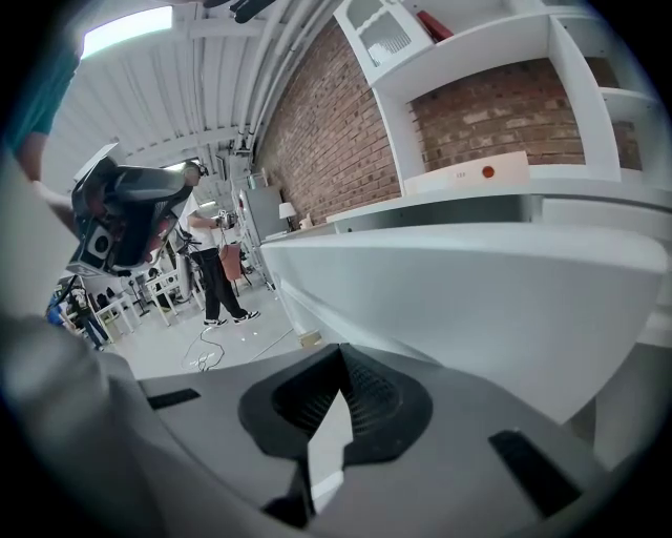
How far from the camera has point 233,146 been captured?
2.310 m

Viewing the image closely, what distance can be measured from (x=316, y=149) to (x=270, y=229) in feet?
4.408

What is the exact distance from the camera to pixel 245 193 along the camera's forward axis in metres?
1.942

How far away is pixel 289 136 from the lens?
1530mm

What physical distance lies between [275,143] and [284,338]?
2.530 m

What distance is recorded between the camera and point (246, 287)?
287.9 centimetres

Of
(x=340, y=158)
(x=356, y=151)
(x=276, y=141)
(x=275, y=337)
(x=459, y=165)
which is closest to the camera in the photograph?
(x=459, y=165)

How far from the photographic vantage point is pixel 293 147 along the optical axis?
1.560 m

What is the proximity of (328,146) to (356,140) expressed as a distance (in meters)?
0.348

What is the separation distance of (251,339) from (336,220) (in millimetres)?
1368

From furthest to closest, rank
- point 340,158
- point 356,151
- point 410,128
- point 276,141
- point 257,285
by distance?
point 257,285, point 276,141, point 340,158, point 356,151, point 410,128

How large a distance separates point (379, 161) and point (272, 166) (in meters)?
2.168

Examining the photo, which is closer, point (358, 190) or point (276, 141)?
point (358, 190)

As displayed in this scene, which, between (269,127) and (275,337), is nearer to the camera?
(275,337)

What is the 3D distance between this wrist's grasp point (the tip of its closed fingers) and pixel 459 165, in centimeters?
44.0

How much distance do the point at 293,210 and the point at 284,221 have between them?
1.731ft

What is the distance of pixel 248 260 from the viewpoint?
4.076 m

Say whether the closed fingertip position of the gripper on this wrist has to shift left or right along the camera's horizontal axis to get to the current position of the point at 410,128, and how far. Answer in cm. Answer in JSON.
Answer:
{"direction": "right", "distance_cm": 33.0}

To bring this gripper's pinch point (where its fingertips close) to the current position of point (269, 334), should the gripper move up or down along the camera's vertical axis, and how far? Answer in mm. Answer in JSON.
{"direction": "down", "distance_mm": 503}

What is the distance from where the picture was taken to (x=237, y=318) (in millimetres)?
1516

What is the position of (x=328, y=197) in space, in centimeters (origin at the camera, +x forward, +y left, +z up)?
(143.0, 10.0, 70.1)

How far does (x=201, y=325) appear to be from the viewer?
1.700 meters

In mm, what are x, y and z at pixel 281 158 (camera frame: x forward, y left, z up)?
(1881, 786, 1565)

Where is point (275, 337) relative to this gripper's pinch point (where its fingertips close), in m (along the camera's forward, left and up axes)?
(1.120, 0.518, -0.504)

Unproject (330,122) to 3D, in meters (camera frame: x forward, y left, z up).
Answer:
(1.010, 0.068, 1.193)

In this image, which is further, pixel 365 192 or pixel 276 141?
pixel 276 141

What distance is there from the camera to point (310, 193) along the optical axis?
1.657 meters
